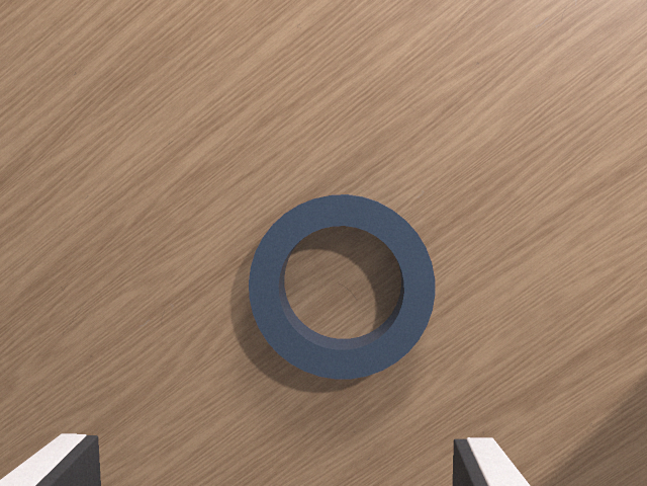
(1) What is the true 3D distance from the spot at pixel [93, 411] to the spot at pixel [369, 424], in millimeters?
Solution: About 189 millimetres
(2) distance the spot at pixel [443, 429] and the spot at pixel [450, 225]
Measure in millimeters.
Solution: About 135 millimetres
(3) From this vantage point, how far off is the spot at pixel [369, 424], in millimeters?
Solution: About 349 millimetres
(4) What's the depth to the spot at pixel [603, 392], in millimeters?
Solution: About 335 millimetres
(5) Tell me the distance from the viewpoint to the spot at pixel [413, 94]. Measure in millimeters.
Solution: About 325 millimetres
